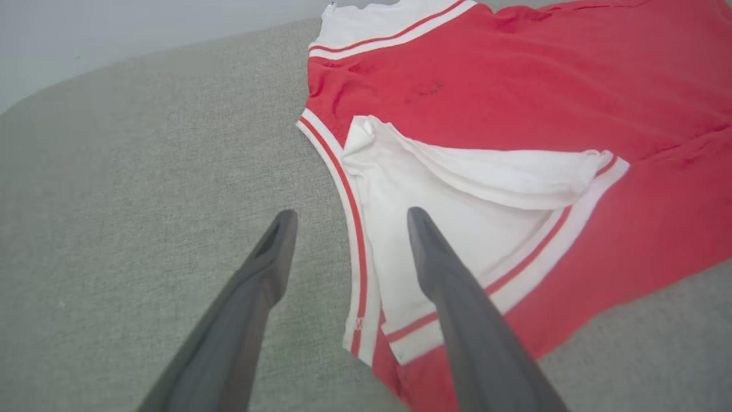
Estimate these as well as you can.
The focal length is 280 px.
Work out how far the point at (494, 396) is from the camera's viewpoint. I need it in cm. Roughly 5.2 cm.
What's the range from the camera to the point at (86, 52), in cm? Roughly 42.6 cm.
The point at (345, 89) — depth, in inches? Roughly 8.4 in.
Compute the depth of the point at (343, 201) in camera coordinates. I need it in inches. Roughly 6.9 in.
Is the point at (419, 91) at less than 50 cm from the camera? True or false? True.
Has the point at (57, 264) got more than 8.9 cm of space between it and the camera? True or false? True.
